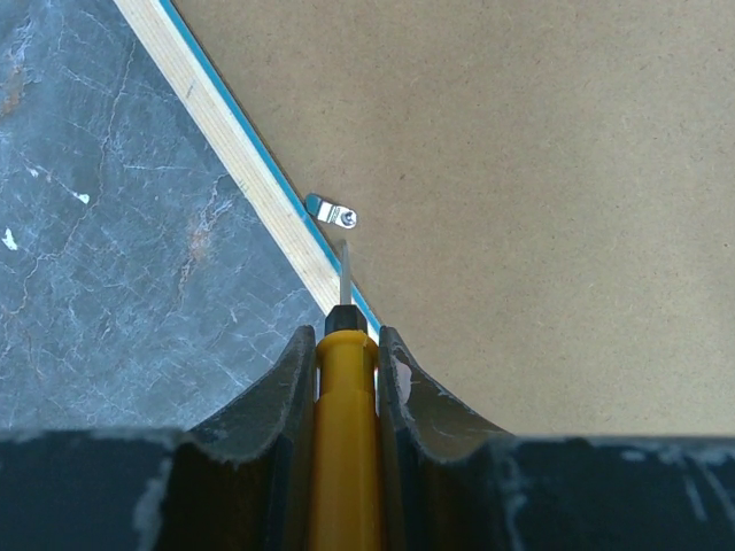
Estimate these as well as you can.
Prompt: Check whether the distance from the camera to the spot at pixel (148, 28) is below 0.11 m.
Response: no

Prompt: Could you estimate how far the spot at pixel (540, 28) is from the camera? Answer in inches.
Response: 6.6 in

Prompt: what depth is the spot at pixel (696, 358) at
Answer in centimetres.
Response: 20.0 cm

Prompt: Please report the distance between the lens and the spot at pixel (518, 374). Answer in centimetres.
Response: 21.2 cm

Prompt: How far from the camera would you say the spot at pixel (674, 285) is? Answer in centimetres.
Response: 19.0 cm

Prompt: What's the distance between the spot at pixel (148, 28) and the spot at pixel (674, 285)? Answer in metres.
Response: 0.215 m

